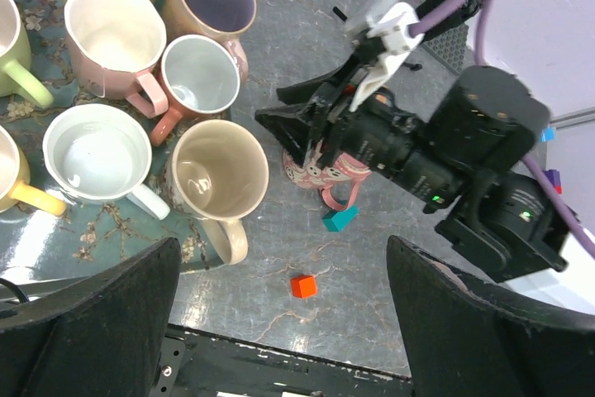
To bring the teal block near (x=338, y=218) horizontally closer to the cream mug near (x=216, y=169), is moving it leftward in the image the wrong way?
Answer:
no
Which of the gripper's sides, right or left, faces away from the teal block near (x=338, y=218) from the wrist camera's view?
Answer:
left
